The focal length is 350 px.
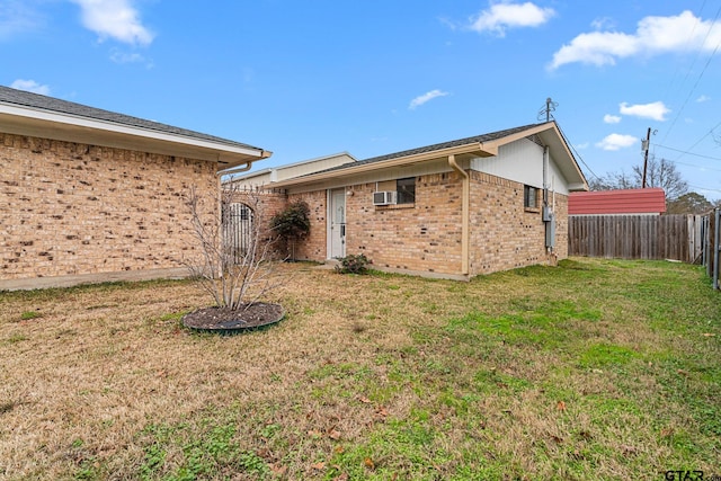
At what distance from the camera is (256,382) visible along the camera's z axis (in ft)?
9.19

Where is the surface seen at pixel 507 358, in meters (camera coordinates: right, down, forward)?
(1.41, 1.13, 3.31)

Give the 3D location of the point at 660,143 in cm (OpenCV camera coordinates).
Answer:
(1892, -611, 2180)

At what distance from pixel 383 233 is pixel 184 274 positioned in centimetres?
499

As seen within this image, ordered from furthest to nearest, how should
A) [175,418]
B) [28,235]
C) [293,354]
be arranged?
[28,235]
[293,354]
[175,418]

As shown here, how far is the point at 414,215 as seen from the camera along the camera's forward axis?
28.0 ft

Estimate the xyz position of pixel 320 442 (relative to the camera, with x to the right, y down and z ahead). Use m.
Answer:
(-0.24, 1.19, 2.05)

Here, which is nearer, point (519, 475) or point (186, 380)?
point (519, 475)

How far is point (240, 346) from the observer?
3635 mm

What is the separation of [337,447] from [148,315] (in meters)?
3.97

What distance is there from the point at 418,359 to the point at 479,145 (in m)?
4.92

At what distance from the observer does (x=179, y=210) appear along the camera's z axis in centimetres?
802

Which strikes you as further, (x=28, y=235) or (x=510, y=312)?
(x=28, y=235)

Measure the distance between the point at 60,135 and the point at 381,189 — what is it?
683cm

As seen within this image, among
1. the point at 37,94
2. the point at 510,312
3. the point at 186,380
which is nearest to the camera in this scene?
the point at 186,380

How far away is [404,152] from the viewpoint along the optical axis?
9633 millimetres

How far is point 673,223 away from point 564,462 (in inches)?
589

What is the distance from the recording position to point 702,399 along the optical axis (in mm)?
2525

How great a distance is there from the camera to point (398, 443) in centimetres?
203

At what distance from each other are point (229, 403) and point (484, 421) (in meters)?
1.76

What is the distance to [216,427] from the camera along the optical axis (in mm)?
2180

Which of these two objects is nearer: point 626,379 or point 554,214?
point 626,379

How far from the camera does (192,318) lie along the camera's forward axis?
438 cm
